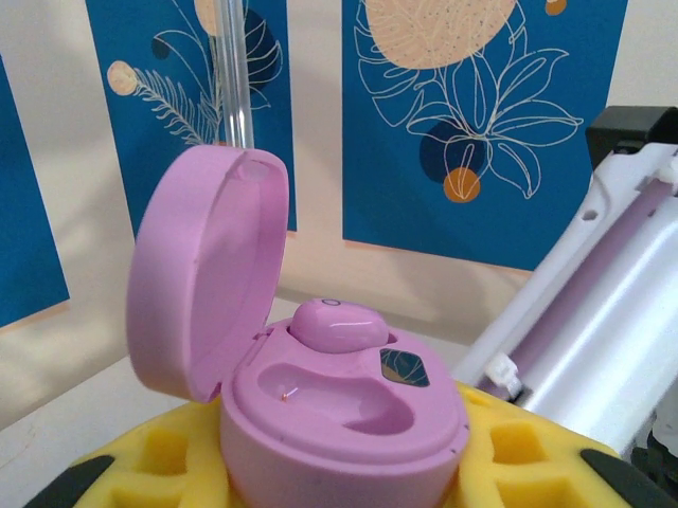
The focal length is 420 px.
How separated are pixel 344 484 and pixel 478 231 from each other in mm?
711

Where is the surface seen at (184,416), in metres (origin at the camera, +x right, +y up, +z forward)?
(-0.027, -0.029, 0.073)

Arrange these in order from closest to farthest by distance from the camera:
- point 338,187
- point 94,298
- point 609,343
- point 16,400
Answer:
point 609,343
point 16,400
point 94,298
point 338,187

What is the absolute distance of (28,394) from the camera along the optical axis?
0.586 m

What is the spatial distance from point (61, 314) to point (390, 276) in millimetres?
559

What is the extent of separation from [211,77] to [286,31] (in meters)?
0.169

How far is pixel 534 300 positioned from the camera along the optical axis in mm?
149

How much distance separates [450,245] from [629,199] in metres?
0.604

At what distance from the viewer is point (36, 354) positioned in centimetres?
58.9

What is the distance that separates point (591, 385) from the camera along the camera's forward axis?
0.418 ft

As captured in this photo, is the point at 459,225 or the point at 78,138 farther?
the point at 459,225

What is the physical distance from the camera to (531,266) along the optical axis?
2.280 ft

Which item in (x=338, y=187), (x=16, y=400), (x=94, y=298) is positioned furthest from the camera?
(x=338, y=187)

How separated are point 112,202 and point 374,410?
70.5cm

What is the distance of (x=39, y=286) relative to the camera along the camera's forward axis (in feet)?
1.904

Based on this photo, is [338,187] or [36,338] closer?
[36,338]

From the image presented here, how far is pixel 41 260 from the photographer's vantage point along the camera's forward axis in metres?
0.578

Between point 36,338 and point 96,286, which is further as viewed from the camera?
point 96,286

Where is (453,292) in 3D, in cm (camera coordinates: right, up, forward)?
(21.3, -7.3, 77.7)

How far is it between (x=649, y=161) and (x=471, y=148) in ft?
1.791

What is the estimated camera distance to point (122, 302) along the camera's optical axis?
0.702 metres

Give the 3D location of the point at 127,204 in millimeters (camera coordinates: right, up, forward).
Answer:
(-350, 80, 683)

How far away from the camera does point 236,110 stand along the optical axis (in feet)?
2.777
